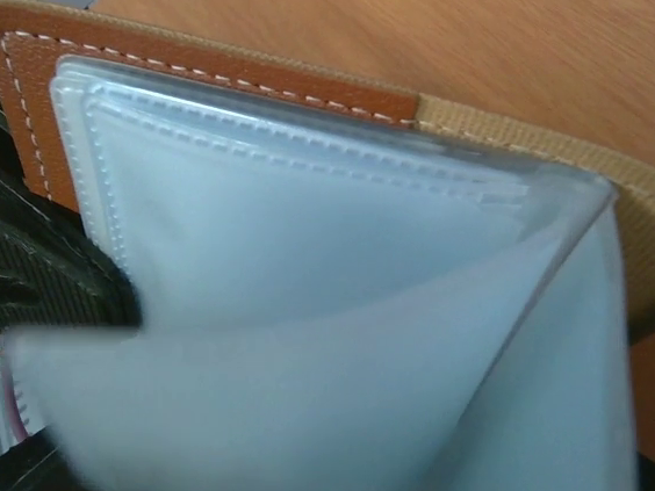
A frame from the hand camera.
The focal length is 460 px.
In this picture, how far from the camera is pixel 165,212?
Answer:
2.4 in
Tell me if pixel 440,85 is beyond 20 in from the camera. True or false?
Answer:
false
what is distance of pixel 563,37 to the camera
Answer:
9.7 in
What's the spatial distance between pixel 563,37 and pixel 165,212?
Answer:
10.3 in
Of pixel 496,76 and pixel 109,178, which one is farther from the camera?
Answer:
pixel 496,76
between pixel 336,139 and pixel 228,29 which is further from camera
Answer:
pixel 228,29
